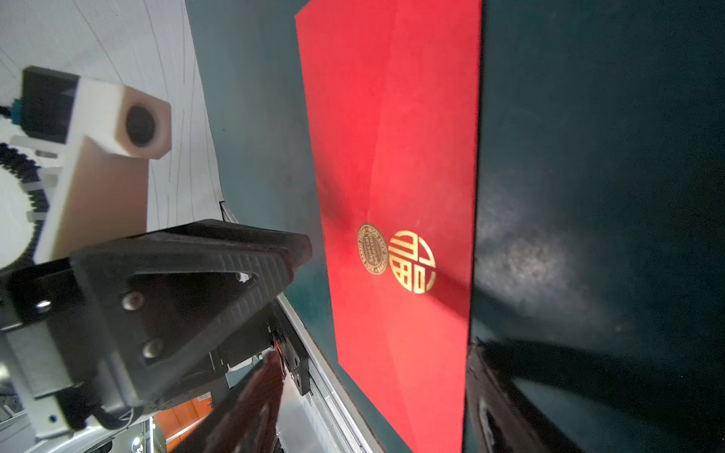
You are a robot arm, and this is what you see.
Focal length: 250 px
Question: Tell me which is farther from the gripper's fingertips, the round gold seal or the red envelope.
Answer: red envelope

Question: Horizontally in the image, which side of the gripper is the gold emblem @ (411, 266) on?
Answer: right

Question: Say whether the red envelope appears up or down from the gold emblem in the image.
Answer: up

